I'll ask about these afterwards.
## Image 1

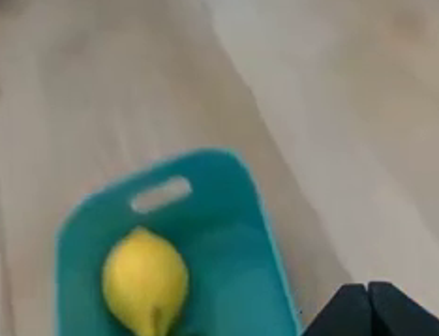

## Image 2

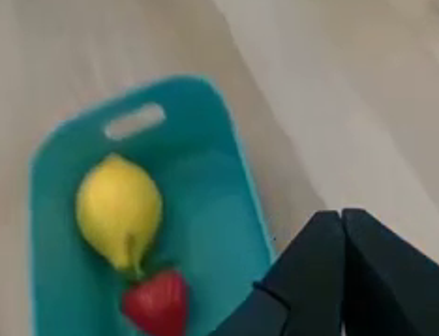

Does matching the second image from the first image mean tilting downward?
yes

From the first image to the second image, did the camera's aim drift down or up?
down

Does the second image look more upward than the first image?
no

